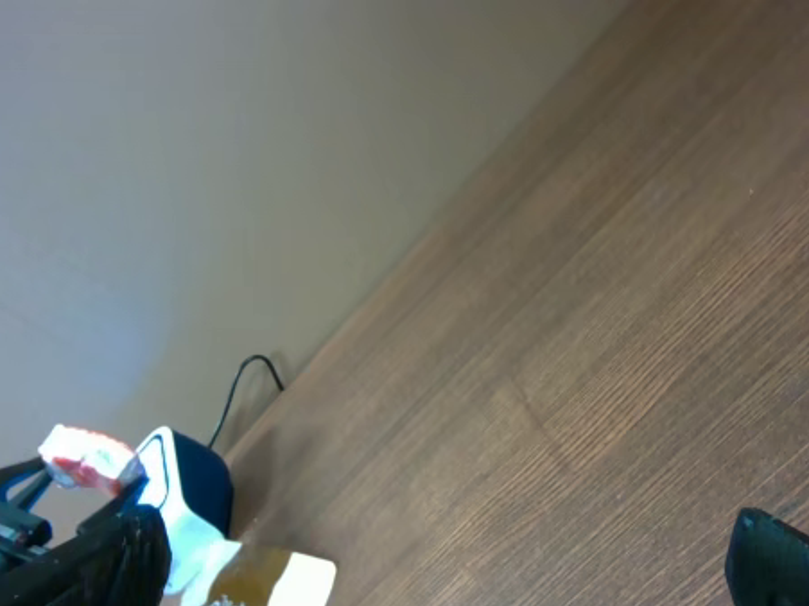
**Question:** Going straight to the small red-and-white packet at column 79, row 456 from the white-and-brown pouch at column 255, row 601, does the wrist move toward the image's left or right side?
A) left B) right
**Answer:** A

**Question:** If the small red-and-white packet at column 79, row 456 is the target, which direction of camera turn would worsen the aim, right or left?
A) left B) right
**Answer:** B

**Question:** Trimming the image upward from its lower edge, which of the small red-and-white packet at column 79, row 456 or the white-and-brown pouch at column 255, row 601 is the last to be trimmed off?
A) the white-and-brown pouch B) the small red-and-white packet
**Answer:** B

